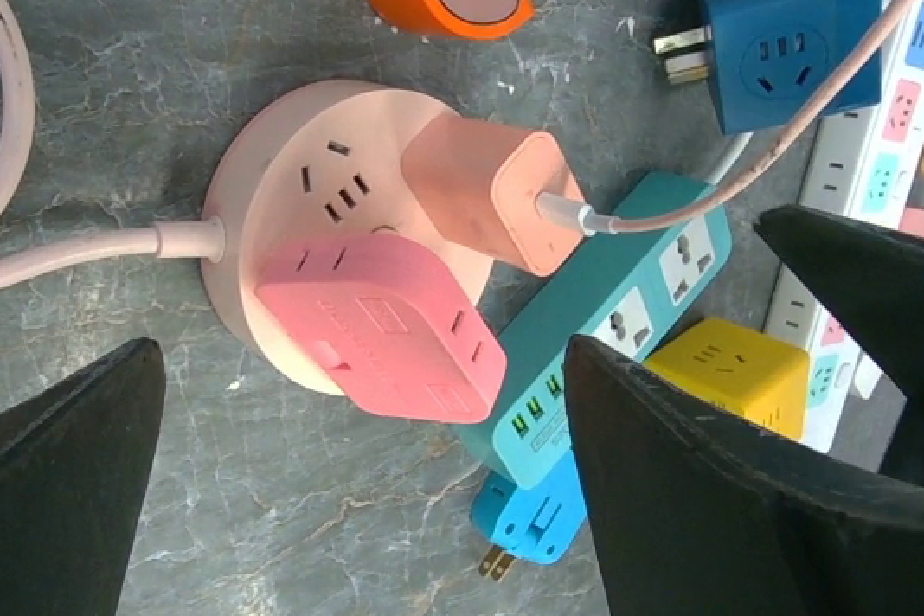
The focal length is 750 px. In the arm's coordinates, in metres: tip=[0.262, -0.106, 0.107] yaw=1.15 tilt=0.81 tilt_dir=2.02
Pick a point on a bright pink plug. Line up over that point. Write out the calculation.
Bright pink plug: at (360, 293)
Going straight down, the gripper lands at: (198, 255)
Gap right in the picture ≈ 0.022 m
Gap up in the picture ≈ -0.002 m
Picture right, in the arm's axes = (cos(yaw), sin(yaw)) = (cos(1.15), sin(1.15)) = (0.408, 0.913)
Picture up, in the arm's axes = (-sin(yaw), cos(yaw)) = (-0.913, 0.408)
Move = gap right × picture right + gap up × picture up = 0.022 × (0.408, 0.913) + (-0.002) × (-0.913, 0.408) = (0.011, 0.019) m
Goal = tip + move = (0.262, -0.106) + (0.011, 0.019) = (0.273, -0.087) m
Length of the move = √(0.011² + 0.019²) = 0.022 m
Lined up before the move (within 0.02 m)? 0.022 ≥ 0.02, so no
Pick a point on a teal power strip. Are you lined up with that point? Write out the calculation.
Teal power strip: at (630, 279)
Going straight down, the gripper lands at: (198, 255)
Gap right in the picture ≈ 0.185 m
Gap up in the picture ≈ -0.040 m
Picture right, in the arm's axes = (cos(yaw), sin(yaw)) = (cos(1.15), sin(1.15)) = (0.408, 0.913)
Picture up, in the arm's axes = (-sin(yaw), cos(yaw)) = (-0.913, 0.408)
Move = gap right × picture right + gap up × picture up = 0.185 × (0.408, 0.913) + (-0.040) × (-0.913, 0.408) = (0.112, 0.153) m
Goal = tip + move = (0.262, -0.106) + (0.112, 0.153) = (0.374, 0.047) m
Length of the move = √(0.112² + 0.153²) = 0.190 m
Lined up (within 0.02 m)? 0.190 ≥ 0.02, so no
